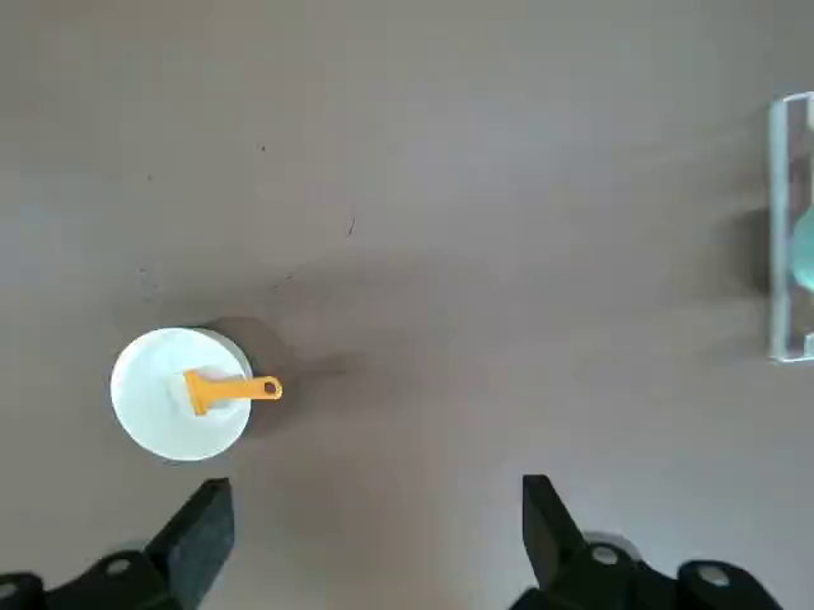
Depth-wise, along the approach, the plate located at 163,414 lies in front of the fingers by 11.2 in.
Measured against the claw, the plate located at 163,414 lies left.
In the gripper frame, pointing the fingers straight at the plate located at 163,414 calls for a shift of 8.5 in left and 3.1 in down.
